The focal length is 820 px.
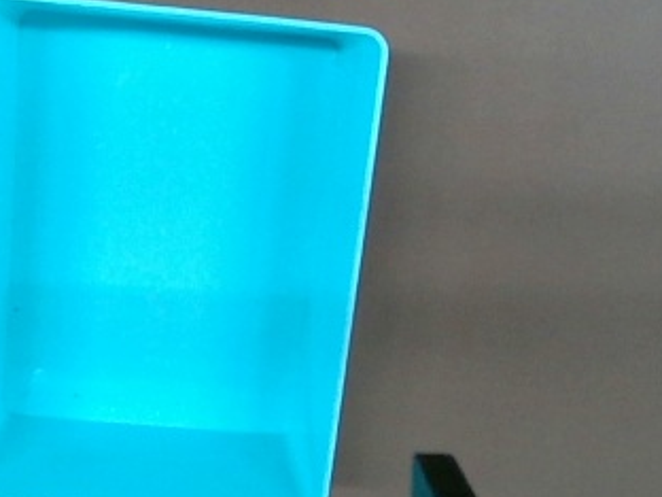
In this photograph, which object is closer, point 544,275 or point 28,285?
point 28,285

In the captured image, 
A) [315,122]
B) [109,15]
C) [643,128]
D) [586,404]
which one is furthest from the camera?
[586,404]

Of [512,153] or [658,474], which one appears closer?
[512,153]

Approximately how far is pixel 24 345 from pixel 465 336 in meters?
0.323

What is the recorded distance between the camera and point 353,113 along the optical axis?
0.506 m

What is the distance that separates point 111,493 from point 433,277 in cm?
26.8

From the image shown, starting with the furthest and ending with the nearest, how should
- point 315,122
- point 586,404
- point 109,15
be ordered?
point 586,404
point 315,122
point 109,15

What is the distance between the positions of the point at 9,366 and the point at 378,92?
0.332 metres

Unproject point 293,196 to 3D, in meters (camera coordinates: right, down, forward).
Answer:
(-0.027, -0.037, 0.578)

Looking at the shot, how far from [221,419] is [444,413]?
0.168 m

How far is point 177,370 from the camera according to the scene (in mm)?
603

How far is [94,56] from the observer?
0.531 m

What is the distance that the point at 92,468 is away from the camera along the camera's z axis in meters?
0.554

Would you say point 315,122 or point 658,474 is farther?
point 658,474

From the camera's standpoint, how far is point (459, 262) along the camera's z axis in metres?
0.613

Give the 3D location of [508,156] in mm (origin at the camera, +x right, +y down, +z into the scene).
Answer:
(124, -66, 596)

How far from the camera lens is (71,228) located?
561 mm

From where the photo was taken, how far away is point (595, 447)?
2.205 feet

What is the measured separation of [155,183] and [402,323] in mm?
207

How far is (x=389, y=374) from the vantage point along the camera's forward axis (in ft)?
2.069

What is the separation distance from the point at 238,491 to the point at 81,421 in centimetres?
13.5

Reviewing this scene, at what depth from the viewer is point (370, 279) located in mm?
607

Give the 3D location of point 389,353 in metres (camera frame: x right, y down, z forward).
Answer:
(0.041, 0.076, 0.626)
